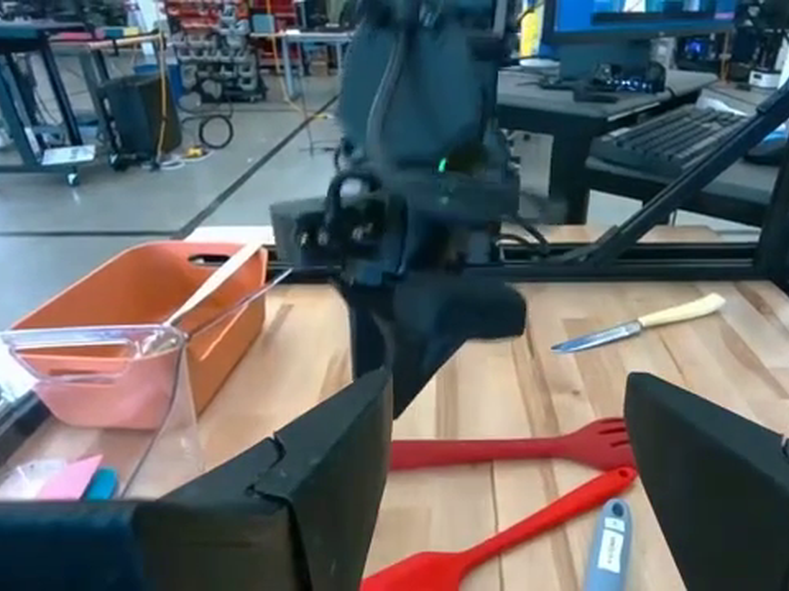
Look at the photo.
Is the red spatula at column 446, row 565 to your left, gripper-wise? yes
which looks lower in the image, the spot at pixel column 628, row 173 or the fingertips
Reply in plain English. The fingertips are lower in the image.
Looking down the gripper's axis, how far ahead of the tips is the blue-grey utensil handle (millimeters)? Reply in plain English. Something like 160 mm.
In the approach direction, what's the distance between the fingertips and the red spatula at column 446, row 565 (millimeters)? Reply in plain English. 147 mm or so.
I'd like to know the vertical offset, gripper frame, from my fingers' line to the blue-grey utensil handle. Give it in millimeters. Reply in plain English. 190 mm down relative to the gripper axis.
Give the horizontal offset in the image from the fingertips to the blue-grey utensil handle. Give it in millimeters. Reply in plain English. Roughly 82 mm right.
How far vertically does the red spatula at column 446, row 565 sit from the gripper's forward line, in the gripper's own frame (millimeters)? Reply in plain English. Approximately 201 mm down.
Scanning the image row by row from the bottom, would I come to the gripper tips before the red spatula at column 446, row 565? No.
